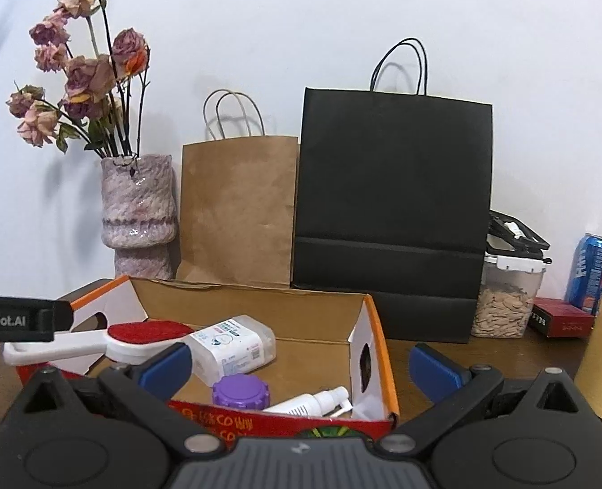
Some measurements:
<question>Is the purple-capped jar at 240,391 nearer to the point the photo was taken from than the seed container at 509,302?
Options: No | Yes</question>
<answer>Yes</answer>
<question>The seed container at 509,302 from the red box at 562,322, distance?
Options: 114 mm | 66 mm</question>
<answer>114 mm</answer>
<question>whether pixel 173,121 is farther from the viewer than the open cardboard box at 379,342
Options: No | Yes</question>
<answer>Yes</answer>
<question>Can you tell if the blue can at 588,270 is closer to the camera than the white spray bottle at 313,403?
Options: Yes | No</question>
<answer>No</answer>
<question>Estimate, in the real 3D scene, the distance from the blue can at 588,270 to the open cardboard box at 379,342.
Options: 750 mm | 459 mm | 1228 mm | 280 mm</question>
<answer>459 mm</answer>
